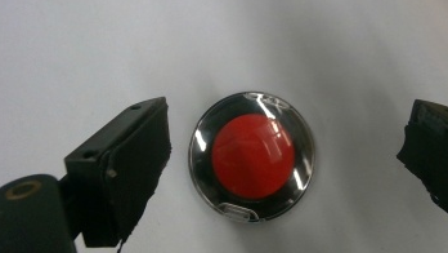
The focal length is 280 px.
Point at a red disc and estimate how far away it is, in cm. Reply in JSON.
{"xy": [254, 150], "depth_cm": 13.8}
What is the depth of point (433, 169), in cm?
8.0
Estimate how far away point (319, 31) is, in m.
0.162
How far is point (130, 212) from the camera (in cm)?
7.0
